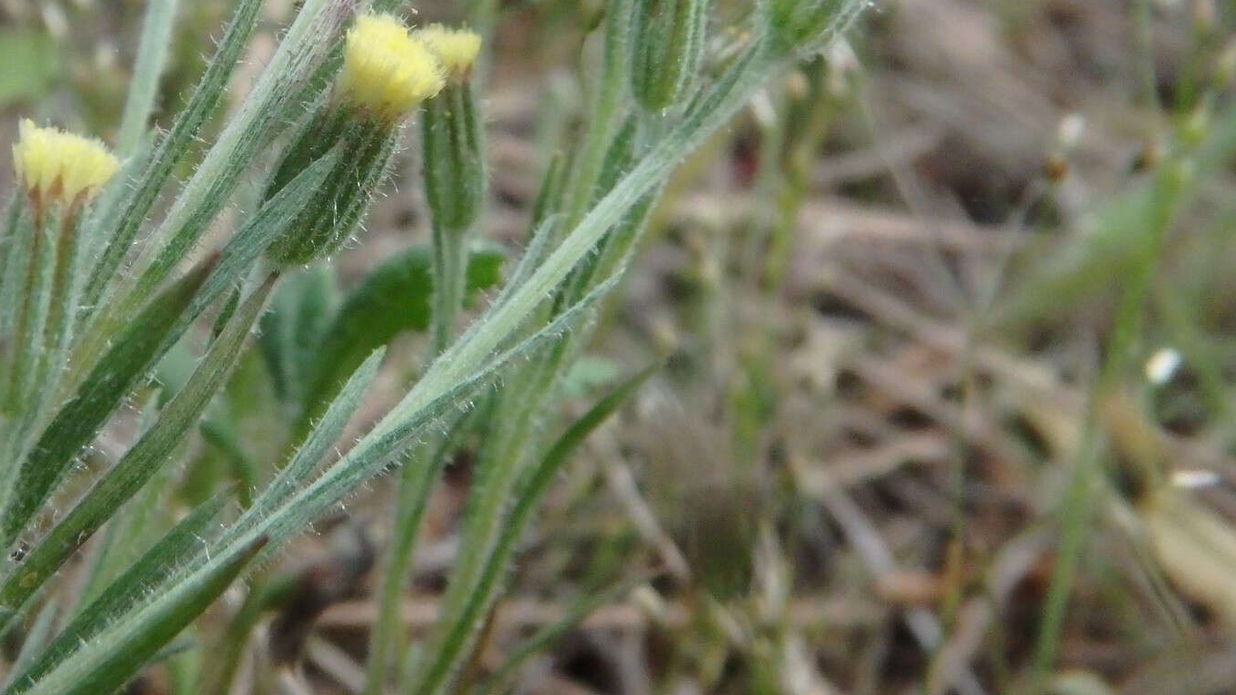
Input: please estimate depth for the narrow green leaf at (149, 350)
[inches] A rough figure will do.
Output: 3 inches
Input: Less than 10 inches between the lens and the spot at pixel (894, 641)? Reply YES or NO.
Output: YES
Input: how far apart the spot at pixel (1065, 356) and the narrow green leaf at (149, 350)
[inches] A rough figure will do.
Output: 4 inches
Input: Find the depth of the linear leaf at (93, 675). [inches] A rough figure will do.
Output: 3 inches
Input: depth check: the spot at pixel (381, 304) vs the spot at pixel (1065, 356), which is farther
Output: the spot at pixel (1065, 356)
Input: what is distance between the spot at pixel (381, 304) and the spot at pixel (894, 641)
[inches] A rough figure will do.
Output: 2 inches
Input: How far from the camera would you say the spot at pixel (1216, 303) is in inches? A rough figure will do.
Output: 7 inches
Input: In the actual world, the linear leaf at (93, 675) is how far from the spot at pixel (1216, 303) in inches? A rough figure will do.
Output: 5 inches
